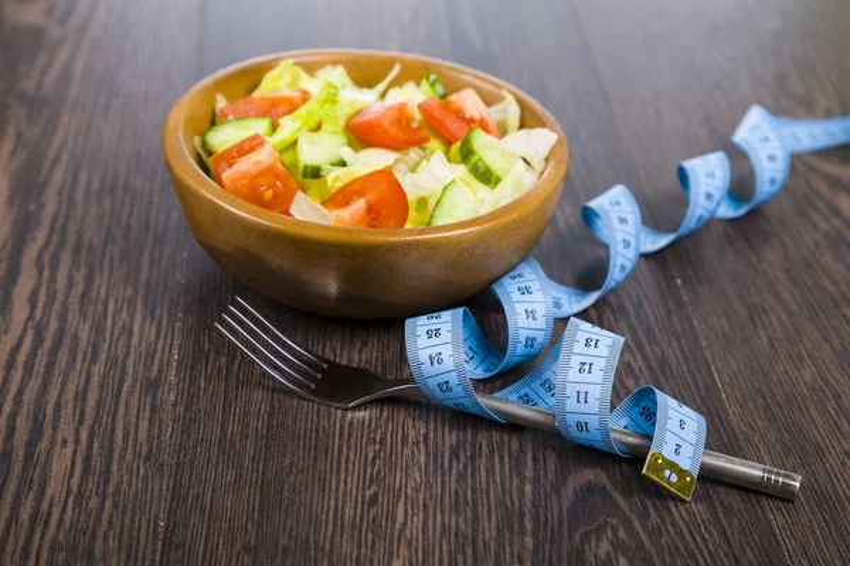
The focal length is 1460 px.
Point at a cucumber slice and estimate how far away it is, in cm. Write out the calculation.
Position in the image: (235, 132)
Endpoints: (204, 142), (271, 120)
Size in pixels = √((271 − 204)² + (142 − 120)²) = 71 px
Real size ≈ 2.9 cm
Depth = focal length × real size ÷ size in pixels = 1460 × 2.9 ÷ 71 = 59.6 cm
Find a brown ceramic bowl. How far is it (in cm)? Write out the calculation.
Position in the image: (356, 251)
Endpoints: (174, 186), (540, 234)
Size in pixels = √((540 − 174)² + (234 − 186)²) = 369 px
Real size ≈ 14.0 cm
Depth = focal length × real size ÷ size in pixels = 1460 × 14.0 ÷ 369 = 55.4 cm
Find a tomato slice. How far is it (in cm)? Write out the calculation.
Position in the image: (255, 174)
Endpoints: (221, 150), (292, 198)
Size in pixels = √((292 − 221)² + (198 − 150)²) = 86 px
Real size ≈ 3.3 cm
Depth = focal length × real size ÷ size in pixels = 1460 × 3.3 ÷ 86 = 56.0 cm
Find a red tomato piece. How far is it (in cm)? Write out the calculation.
Position in the image: (265, 105)
Endpoints: (218, 113), (309, 98)
Size in pixels = √((309 − 218)² + (113 − 98)²) = 92 px
Real size ≈ 3.9 cm
Depth = focal length × real size ÷ size in pixels = 1460 × 3.9 ÷ 92 = 61.9 cm
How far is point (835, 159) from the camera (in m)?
0.73
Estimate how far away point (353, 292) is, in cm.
55.3
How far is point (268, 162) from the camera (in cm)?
57.0
